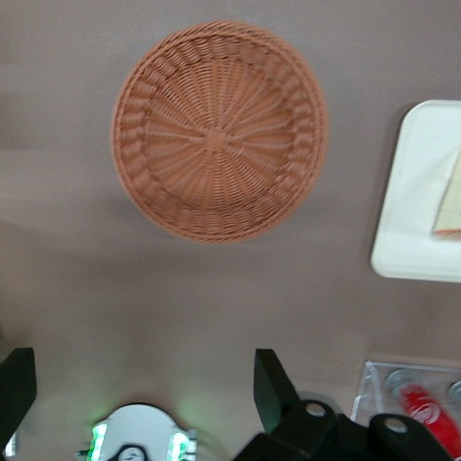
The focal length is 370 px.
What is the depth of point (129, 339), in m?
0.69
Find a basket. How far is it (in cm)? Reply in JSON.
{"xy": [220, 130], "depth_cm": 54.3}
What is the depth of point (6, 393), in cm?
12.2
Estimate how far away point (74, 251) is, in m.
0.64
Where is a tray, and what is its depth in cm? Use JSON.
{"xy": [418, 206], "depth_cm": 56.2}
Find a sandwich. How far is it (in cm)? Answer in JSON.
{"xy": [458, 193], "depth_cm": 55.1}
